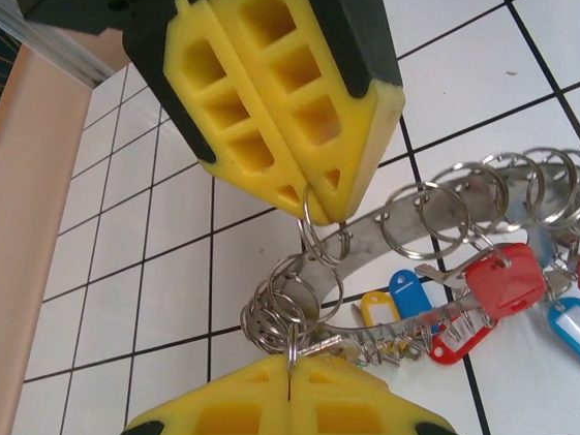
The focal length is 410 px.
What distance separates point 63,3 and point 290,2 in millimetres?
61

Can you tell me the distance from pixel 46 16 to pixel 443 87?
0.940 feet

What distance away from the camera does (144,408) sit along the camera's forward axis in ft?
1.166

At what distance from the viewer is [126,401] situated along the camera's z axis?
14.60 inches

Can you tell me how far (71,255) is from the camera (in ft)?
1.752

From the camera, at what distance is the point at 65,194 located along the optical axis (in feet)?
2.046

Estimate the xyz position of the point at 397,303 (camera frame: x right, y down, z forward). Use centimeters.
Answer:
(7.0, 5.6, 26.6)

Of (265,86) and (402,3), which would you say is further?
(402,3)

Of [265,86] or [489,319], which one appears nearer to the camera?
[265,86]

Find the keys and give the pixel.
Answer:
[504, 283]

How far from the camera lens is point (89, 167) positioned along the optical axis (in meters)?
0.608

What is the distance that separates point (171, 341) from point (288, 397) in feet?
1.081

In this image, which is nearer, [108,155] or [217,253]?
[217,253]

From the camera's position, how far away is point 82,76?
29.98 inches

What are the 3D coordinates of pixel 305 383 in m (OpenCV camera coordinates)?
(0.003, 0.032, 0.077)

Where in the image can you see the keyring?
[369,229]

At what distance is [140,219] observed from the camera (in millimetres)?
478

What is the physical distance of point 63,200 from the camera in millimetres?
618

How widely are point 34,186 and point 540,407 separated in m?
0.678
